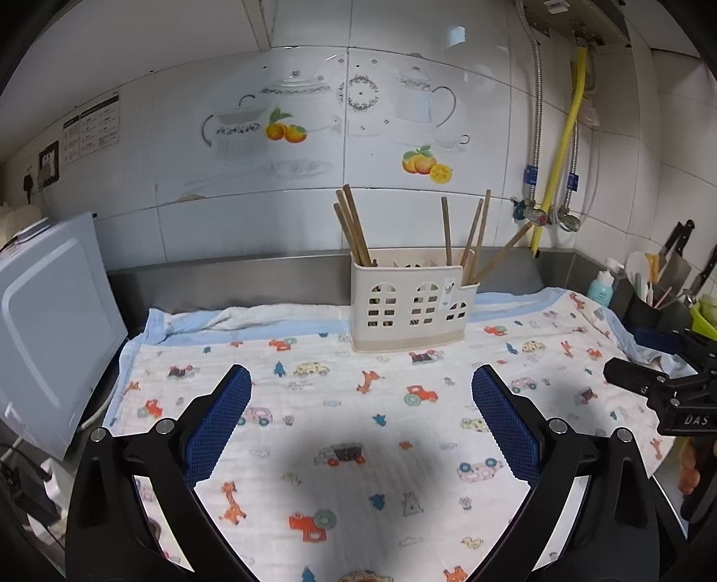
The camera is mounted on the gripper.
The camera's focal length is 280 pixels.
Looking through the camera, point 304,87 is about 33.9 cm away.
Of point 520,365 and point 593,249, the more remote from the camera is point 593,249.
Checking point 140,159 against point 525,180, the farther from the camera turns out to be point 525,180.
